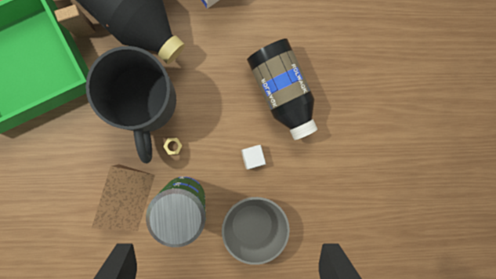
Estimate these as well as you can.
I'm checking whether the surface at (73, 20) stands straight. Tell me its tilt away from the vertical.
1 degree

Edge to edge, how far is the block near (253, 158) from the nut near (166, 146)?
7.2 centimetres

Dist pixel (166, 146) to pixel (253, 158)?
10.6 centimetres

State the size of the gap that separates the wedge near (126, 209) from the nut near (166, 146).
3.1 centimetres

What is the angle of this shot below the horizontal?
83 degrees

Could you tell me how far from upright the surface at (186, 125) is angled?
90 degrees

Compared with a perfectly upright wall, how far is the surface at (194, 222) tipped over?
90 degrees

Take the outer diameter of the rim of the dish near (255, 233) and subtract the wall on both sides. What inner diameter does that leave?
7.5 centimetres

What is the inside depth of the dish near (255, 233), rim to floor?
3.2 centimetres

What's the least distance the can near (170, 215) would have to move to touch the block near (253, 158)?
5.9 centimetres

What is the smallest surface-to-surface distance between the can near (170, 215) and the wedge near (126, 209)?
1.6 centimetres

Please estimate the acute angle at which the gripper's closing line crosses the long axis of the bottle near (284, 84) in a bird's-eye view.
64 degrees

